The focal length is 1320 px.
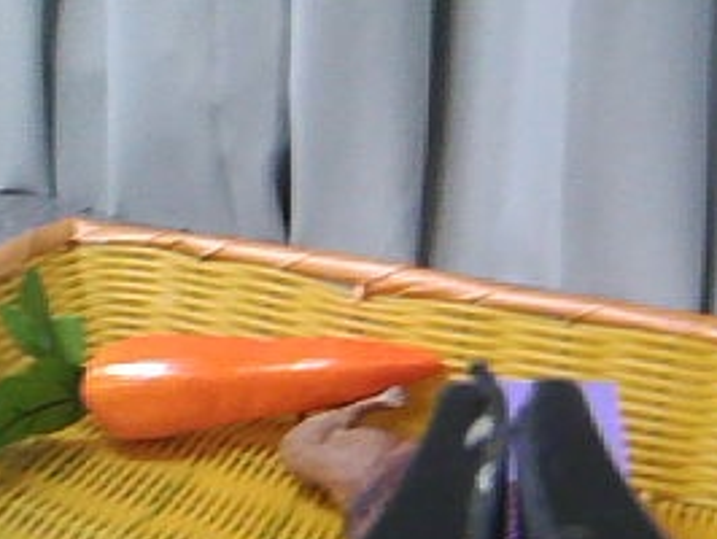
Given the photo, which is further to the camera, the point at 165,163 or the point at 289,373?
the point at 165,163

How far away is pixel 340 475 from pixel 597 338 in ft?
0.385

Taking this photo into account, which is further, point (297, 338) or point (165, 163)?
point (165, 163)

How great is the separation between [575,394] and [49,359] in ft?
1.476

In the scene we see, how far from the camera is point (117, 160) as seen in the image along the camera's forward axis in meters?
0.792

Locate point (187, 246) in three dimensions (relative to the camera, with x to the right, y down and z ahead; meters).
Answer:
(-0.076, -0.011, 0.604)

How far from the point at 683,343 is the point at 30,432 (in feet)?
0.846

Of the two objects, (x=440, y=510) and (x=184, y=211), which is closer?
(x=440, y=510)

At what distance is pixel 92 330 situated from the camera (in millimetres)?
610

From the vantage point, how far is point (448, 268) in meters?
0.772

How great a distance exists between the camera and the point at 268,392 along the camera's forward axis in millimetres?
540

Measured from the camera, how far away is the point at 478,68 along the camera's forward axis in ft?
2.362

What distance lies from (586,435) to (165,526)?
0.426 m

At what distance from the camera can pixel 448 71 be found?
729 millimetres

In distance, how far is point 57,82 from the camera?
819 millimetres

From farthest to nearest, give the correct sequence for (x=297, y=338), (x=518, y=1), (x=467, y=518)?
(x=518, y=1), (x=297, y=338), (x=467, y=518)

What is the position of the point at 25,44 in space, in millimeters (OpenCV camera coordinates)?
(-196, -134, 802)

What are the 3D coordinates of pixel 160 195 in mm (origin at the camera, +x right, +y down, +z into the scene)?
(-115, -44, 792)

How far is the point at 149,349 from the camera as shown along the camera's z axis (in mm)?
549

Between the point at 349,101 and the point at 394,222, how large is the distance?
7.6cm

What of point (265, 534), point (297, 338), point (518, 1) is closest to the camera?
point (265, 534)

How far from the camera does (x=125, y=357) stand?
0.545 meters

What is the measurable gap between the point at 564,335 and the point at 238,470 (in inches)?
5.50
